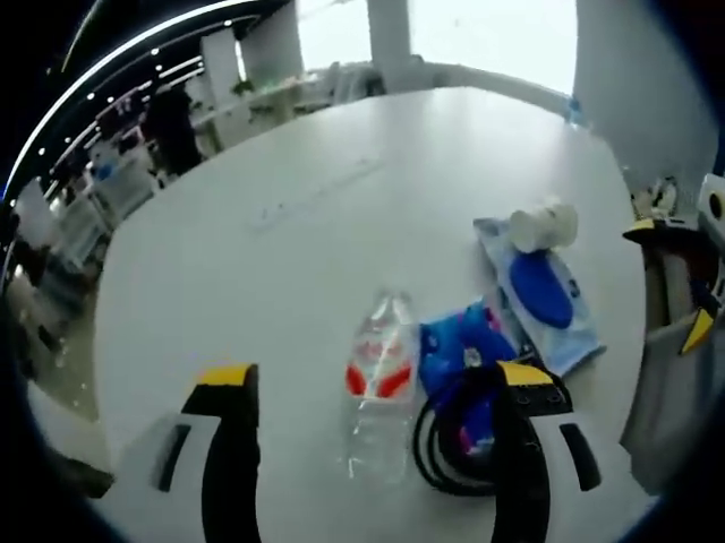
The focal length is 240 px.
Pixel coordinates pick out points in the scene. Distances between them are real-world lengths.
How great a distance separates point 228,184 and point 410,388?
55.8cm

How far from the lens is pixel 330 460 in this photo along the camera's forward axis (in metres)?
0.15

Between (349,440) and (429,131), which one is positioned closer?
(349,440)

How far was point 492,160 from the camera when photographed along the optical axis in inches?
17.78

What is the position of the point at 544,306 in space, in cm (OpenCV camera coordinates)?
(18.0, 4.2, 20.2)

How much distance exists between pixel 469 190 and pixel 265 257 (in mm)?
334

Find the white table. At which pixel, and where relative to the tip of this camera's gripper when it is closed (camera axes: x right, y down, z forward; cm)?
(227,260), offset (-20.7, -5.7, 17.8)

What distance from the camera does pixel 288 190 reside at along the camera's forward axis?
0.41 m

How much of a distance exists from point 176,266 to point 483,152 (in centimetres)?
67.0

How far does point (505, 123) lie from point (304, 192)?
783 mm

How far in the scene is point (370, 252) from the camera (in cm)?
29.1

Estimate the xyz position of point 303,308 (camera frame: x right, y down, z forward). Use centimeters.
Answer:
(-7.3, 4.5, 24.6)

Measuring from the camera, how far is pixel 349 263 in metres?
0.28

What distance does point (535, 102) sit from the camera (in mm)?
1362

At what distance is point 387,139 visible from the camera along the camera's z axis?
1.760 feet

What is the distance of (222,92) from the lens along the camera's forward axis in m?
3.18

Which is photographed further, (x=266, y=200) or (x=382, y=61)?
(x=382, y=61)

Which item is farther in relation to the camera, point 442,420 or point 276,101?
point 276,101
